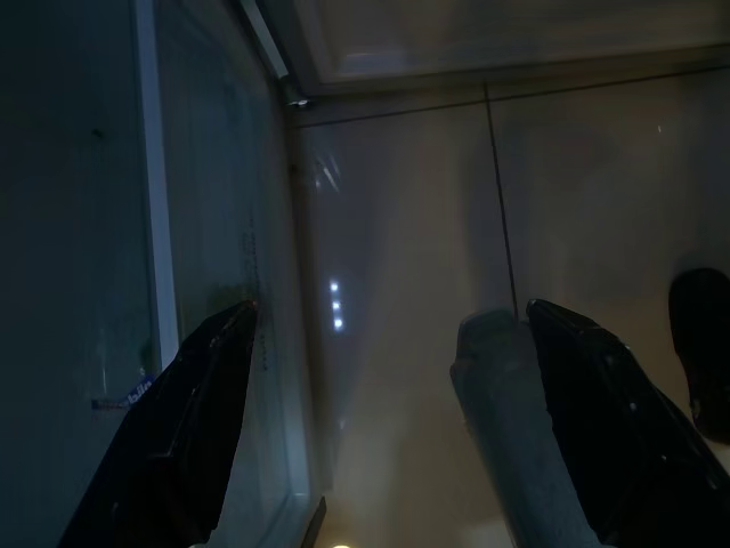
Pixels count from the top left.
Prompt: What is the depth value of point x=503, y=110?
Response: 0.570m

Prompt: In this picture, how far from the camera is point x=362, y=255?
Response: 0.558m

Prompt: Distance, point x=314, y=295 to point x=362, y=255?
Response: 0.075m

